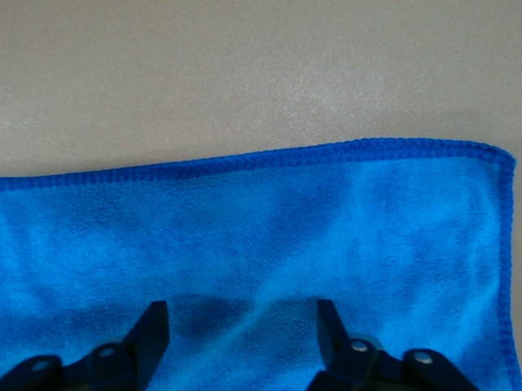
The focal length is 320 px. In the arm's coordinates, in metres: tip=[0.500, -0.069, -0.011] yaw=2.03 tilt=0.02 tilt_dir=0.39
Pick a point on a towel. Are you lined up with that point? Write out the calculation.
Towel: at (261, 236)
Spot straight below the gripper: (242, 311)
Error right in the image ≈ 0.011 m
Error up in the image ≈ 0.042 m
Image right, in the arm's axes = (cos(yaw), sin(yaw)) = (cos(2.03), sin(2.03)) = (-0.443, 0.896)
Image up, in the arm's axes = (-sin(yaw), cos(yaw)) = (-0.896, -0.443)
Move = error right × image right + error up × image up = 0.011 × (-0.443, 0.896) + 0.042 × (-0.896, -0.443) = (-0.043, -0.009) m
Target = tip + move = (0.500, -0.069) + (-0.043, -0.009) = (0.457, -0.078) m
Distance to move = √((-0.043)² + (-0.009)²) = 0.044 m
Lined up (within 0.02 m)? 0.044 ≥ 0.02, so no
